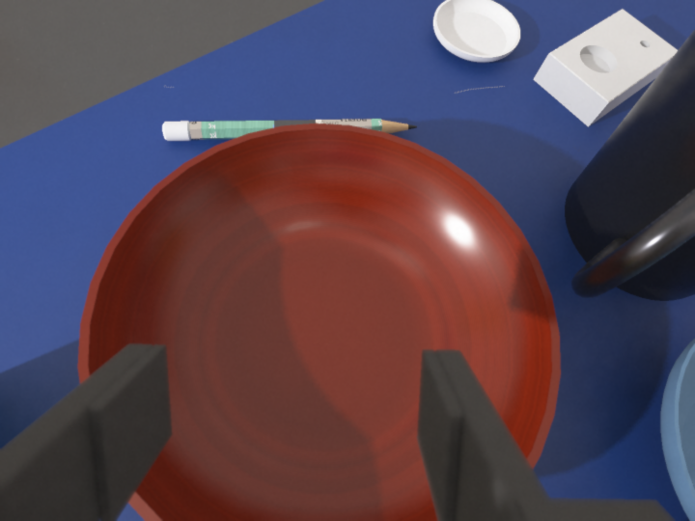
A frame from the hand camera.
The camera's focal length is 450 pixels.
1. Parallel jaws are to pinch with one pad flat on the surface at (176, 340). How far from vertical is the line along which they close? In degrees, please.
36 degrees
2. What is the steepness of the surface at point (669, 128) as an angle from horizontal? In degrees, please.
86 degrees
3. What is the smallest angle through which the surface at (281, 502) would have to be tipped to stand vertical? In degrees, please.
50 degrees
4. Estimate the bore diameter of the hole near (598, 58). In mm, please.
21 mm
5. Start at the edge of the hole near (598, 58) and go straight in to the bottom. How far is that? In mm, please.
6 mm
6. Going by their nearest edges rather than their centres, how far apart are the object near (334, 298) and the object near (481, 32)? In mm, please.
101 mm
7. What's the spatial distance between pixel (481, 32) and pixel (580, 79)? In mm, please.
68 mm
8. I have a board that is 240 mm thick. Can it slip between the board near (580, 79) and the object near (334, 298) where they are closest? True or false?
False
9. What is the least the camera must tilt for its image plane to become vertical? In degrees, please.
65 degrees
